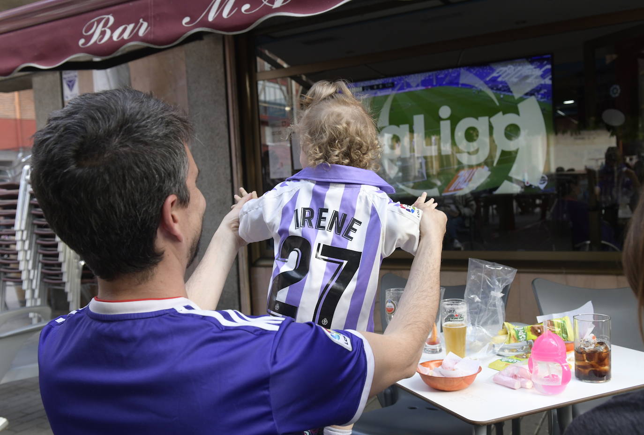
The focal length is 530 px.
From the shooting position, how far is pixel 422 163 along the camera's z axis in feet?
17.2

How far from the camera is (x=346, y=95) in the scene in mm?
2152

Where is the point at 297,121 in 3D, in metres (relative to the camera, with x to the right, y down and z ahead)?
(-0.11, -0.41, 2.27)

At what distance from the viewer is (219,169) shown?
545 cm

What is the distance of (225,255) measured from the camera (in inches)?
61.6

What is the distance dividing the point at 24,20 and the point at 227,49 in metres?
1.78

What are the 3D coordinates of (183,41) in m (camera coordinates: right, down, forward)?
(-1.32, -1.67, 5.05)

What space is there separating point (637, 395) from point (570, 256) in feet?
12.9

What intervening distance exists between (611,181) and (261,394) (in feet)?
15.0

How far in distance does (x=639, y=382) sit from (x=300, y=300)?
1242 millimetres

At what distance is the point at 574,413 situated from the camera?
2314 millimetres

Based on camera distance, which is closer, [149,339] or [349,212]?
[149,339]

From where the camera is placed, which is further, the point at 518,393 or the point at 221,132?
the point at 221,132

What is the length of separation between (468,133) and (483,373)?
3.38m

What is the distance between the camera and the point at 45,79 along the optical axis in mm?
6801

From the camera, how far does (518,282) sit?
456 cm

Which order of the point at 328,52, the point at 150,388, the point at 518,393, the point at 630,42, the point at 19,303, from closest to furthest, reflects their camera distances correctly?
1. the point at 150,388
2. the point at 518,393
3. the point at 630,42
4. the point at 328,52
5. the point at 19,303

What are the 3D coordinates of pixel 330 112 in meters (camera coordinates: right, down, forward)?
(0.03, -0.41, 2.07)

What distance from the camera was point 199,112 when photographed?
5.43 m

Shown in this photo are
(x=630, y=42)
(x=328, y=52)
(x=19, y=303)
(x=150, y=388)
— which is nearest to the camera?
(x=150, y=388)

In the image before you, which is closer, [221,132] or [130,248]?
[130,248]

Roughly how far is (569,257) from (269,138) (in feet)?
10.1

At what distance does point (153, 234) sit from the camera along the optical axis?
3.16 feet
